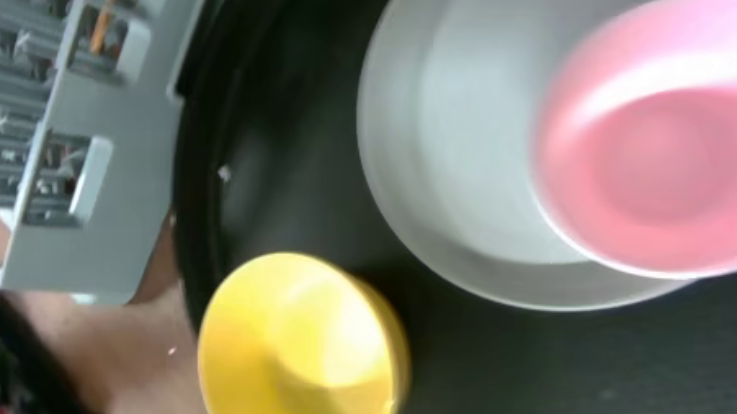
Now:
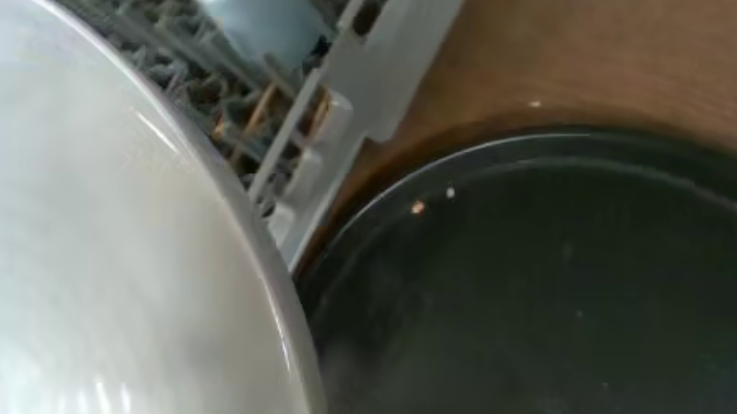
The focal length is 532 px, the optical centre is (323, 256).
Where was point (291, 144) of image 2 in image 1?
out of view
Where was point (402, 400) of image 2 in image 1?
[312, 186]
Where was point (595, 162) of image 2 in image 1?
out of view
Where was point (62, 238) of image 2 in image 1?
out of view
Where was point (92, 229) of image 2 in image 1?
out of view
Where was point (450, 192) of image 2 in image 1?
out of view
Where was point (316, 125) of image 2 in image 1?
out of view
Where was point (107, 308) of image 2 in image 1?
out of view
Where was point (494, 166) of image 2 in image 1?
out of view
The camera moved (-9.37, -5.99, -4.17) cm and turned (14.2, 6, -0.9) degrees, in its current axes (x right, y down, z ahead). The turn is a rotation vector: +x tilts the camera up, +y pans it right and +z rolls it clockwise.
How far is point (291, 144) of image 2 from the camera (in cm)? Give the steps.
Same point in image 1: out of view, so can't triangulate
Depth: about 34.4 cm
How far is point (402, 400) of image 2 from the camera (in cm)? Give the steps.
Same point in image 1: (312, 186)
Lens distortion: small
With the camera's turn undone = (312, 186) rotated by (-14.2, -6, 0.9) degrees = (256, 318)
Disparity in x = 256 - 402 = -146 px
Pixels from centre = 256 - 323 = -67 px
Depth = (focal length * move right - pixels from centre * move ahead) / disparity = (532 * (-9.37) - (-67) * (-4.17)) / (-146) = (-4984.84 - 279.39) / (-146) = -5264.23 / (-146) = 36.1 cm
